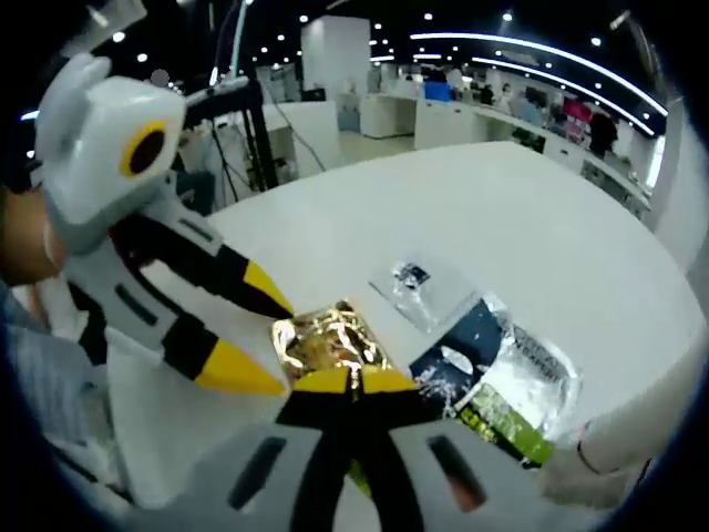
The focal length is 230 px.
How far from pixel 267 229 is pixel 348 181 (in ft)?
0.481

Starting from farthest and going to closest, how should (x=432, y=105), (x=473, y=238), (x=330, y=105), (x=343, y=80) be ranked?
(x=343, y=80)
(x=432, y=105)
(x=330, y=105)
(x=473, y=238)

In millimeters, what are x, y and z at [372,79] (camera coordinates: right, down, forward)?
(262, -2953, 2832)

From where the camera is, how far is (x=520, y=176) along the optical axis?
37.2 cm

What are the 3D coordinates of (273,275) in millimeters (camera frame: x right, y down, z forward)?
(-73, 10, 196)

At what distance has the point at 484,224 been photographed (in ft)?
0.796

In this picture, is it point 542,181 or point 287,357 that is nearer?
point 287,357

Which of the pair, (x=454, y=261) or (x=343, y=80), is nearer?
(x=454, y=261)

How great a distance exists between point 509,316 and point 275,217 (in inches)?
10.39

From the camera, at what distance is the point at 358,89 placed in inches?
122.49

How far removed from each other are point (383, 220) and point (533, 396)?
0.220 metres

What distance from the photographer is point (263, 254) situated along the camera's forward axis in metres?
0.216

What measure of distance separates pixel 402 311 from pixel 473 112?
252.8 centimetres

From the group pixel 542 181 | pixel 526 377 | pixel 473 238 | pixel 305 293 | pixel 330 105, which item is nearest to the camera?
pixel 526 377

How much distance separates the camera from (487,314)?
0.153 meters

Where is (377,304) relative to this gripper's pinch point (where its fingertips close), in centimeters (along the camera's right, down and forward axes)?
(0.4, -2.6, 4.3)

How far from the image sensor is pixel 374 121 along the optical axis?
2.925 meters

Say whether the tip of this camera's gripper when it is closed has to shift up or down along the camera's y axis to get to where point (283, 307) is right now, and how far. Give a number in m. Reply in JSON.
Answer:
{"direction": "up", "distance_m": 0.028}

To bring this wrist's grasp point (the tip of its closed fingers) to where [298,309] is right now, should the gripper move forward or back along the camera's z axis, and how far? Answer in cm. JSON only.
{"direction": "forward", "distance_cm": 4.2}

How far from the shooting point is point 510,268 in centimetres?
19.0

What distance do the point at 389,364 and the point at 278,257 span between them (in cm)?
14.0

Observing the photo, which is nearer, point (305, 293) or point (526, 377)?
point (526, 377)

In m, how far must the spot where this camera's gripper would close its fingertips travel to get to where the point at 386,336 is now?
0.026

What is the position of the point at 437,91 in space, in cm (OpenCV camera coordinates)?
(97.5, -209.0, 210.7)

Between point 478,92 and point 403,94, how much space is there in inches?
77.81

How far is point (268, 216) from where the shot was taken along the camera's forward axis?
0.267 meters

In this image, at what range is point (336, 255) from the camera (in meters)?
0.211
